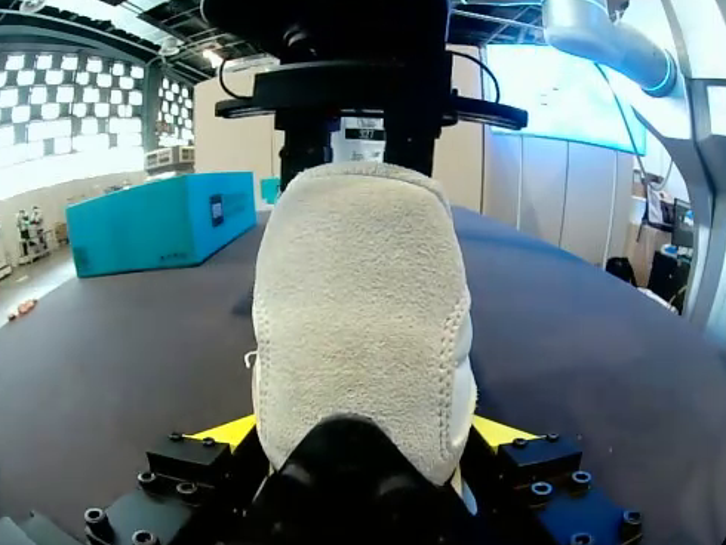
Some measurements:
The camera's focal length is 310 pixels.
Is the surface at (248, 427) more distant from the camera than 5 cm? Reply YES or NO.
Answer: YES
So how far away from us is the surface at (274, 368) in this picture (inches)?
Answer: 3.1 in
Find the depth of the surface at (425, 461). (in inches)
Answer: 2.8 in
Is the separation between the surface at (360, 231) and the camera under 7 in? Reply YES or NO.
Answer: YES
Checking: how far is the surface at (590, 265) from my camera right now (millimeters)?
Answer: 421 mm
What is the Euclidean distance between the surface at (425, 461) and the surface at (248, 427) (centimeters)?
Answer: 6.1 cm
